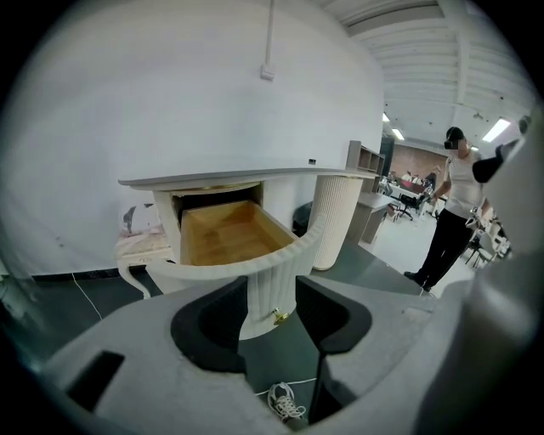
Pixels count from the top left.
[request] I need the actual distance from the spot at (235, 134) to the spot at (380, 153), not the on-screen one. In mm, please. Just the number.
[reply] 2513
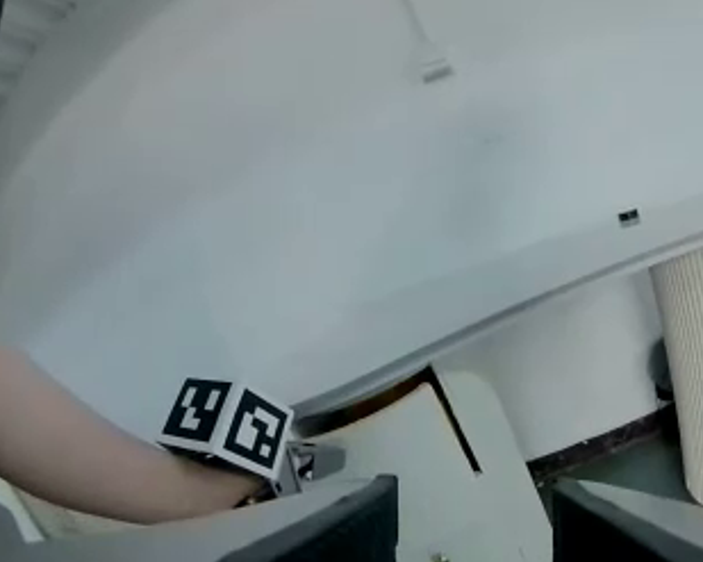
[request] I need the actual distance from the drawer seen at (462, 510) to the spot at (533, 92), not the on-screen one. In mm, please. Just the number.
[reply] 1049
